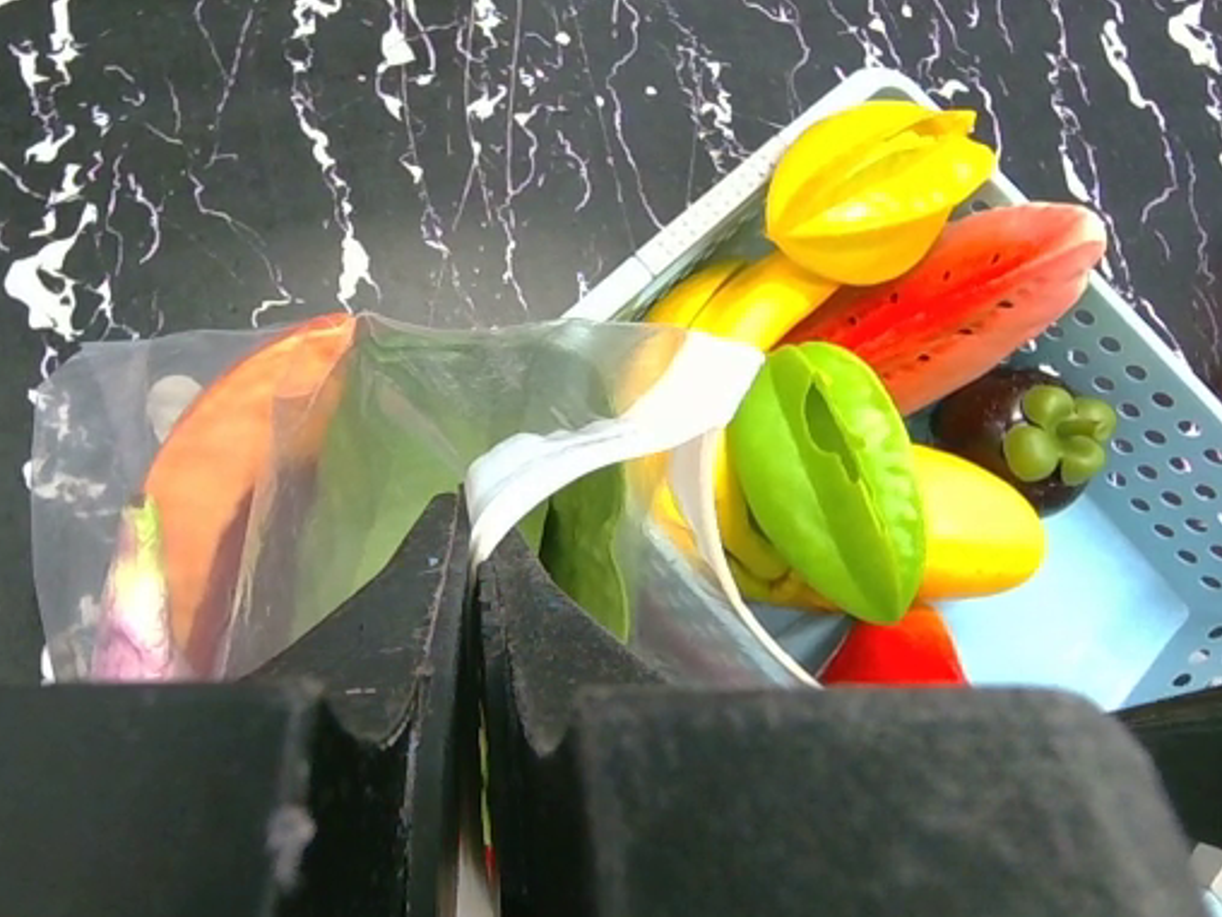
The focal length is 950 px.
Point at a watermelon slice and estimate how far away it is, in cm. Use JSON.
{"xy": [970, 287], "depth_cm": 34.4}
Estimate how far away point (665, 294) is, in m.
0.379
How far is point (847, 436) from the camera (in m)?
0.309
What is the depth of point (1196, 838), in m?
0.194
